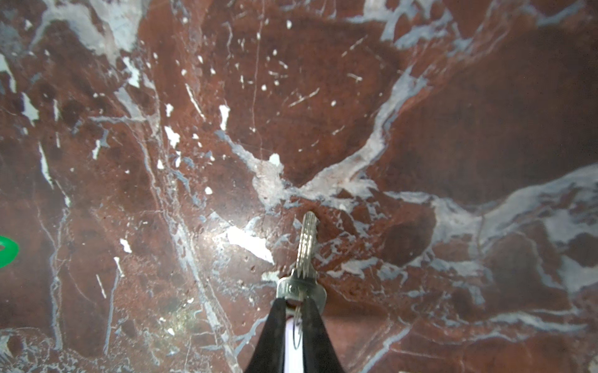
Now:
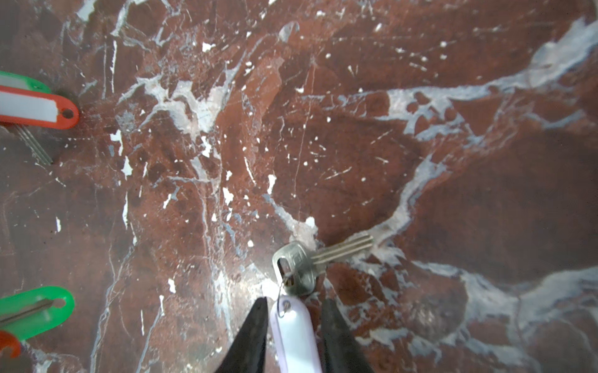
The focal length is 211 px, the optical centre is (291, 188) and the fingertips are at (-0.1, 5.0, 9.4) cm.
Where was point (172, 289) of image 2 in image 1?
[127, 249]
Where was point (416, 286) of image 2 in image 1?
[388, 217]
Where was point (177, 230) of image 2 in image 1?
[118, 184]
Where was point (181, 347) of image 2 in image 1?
[150, 304]
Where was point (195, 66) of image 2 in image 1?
out of view
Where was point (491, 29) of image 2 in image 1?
out of view
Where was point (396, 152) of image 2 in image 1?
[371, 66]
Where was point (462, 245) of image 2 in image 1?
[436, 170]
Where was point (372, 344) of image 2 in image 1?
[344, 275]
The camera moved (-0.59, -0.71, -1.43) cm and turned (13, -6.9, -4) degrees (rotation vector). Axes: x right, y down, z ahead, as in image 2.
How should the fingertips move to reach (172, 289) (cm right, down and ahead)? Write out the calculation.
Match in image 1: (127, 249)
Lens distortion: small
Corrected for the turn = (127, 249) rotated by (-13, 6.9, 4) degrees = (147, 286)
Shift in x = 147 − 172 = -25 px
Pixels from centre = 147 − 291 = -144 px
Depth = (focal length × move right − pixels from centre × move ahead) / shift = (211 × (-0.59) − (-144) × (-1.43)) / (-25) = (-124.49 − 205.92) / (-25) = -330.41 / (-25) = 13.2 cm
Right of the camera ≈ -7.4 cm
Down from the camera ≈ 6.0 cm
Offset = (right, down, depth) − fingertips = (-7.4, 6.0, 13.2) − (-0.1, 5.0, 9.4) = (-7.3, 1.0, 3.8) cm
Between the fingers? no
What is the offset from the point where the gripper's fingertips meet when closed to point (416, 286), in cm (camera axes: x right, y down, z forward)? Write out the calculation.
Match in image 1: (388, 217)
Lens distortion: small
Corrected for the turn = (388, 217) rotated by (-13, 6.9, 4) degrees = (424, 281)
Shift in x = 424 − 416 = 8 px, too small to triangulate
Depth ≈ 9.6 cm
Right of the camera ≈ 5.7 cm
Down from the camera ≈ 4.2 cm
Offset = (right, down, depth) − fingertips = (5.7, 4.2, 9.6) − (-0.1, 5.0, 9.4) = (5.8, -0.8, 0.2) cm
Between the fingers? no
